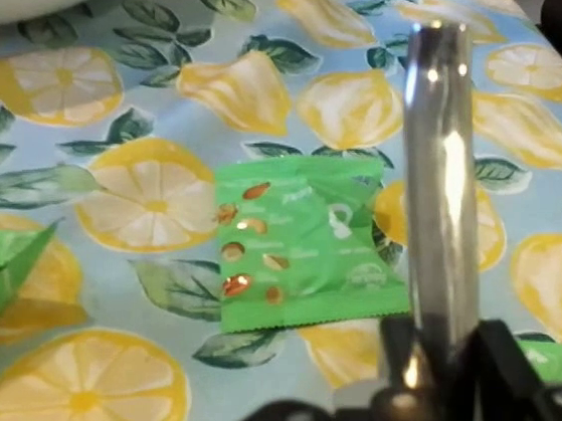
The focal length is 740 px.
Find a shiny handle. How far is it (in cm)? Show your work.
Location: (438, 84)
Edges: (433, 22), (447, 381)
Span in the image = √((447 − 433)² + (381 − 22)²) = 359 px
Actual span ≈ 7.8 cm
Depth = focal length × actual span ÷ span in the image = 740 × 7.8 ÷ 359 = 16.1 cm
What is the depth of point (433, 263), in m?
0.162
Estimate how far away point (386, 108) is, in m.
0.469
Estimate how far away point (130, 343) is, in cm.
31.2
